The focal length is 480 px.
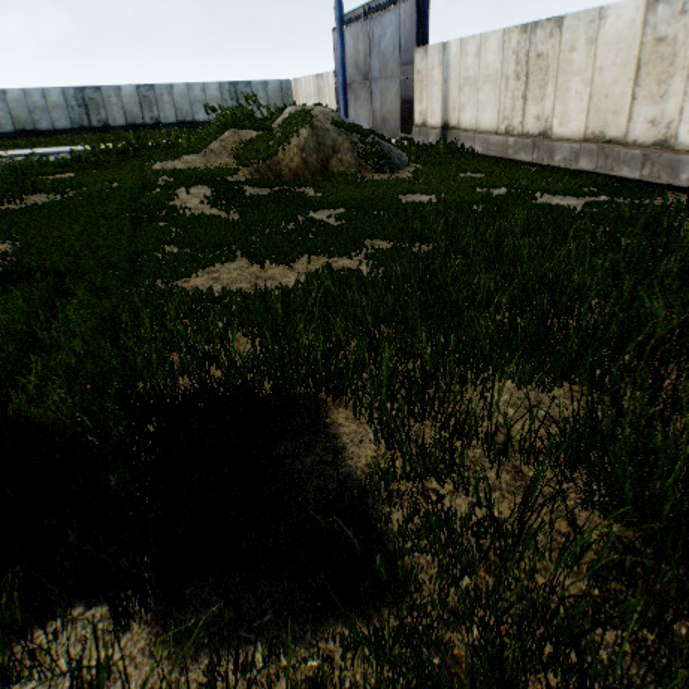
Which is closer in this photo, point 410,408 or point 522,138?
point 410,408

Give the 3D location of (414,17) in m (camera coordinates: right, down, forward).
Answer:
(2.81, -13.03, 17.76)

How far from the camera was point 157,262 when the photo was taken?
21.6 ft

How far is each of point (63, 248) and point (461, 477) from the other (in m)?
6.75

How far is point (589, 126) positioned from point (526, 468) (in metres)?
11.3

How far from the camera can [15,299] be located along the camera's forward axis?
19.1ft

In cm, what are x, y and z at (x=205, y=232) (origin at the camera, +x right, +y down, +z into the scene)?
(-218, -179, 748)

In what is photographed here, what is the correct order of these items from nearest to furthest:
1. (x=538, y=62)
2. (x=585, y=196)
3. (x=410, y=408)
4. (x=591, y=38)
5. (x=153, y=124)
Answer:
(x=410, y=408), (x=585, y=196), (x=591, y=38), (x=538, y=62), (x=153, y=124)

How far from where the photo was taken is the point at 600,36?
1023cm

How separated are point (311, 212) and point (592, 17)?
27.1ft

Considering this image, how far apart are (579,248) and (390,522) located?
4.88m

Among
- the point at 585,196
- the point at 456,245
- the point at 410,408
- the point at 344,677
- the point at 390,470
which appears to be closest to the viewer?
the point at 344,677

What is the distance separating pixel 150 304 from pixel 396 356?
2.95 m

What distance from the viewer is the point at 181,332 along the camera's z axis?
449 cm

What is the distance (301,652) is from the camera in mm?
2186

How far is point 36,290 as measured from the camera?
5796 mm

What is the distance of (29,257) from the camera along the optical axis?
23.1 ft

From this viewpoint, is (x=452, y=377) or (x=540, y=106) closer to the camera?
(x=452, y=377)

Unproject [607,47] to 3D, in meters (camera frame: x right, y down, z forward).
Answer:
(6.03, -6.81, 10.11)

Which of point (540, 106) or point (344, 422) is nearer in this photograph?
point (344, 422)

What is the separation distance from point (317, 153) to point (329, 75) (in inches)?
769

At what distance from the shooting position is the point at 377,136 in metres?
14.7

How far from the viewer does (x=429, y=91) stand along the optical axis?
1778 centimetres
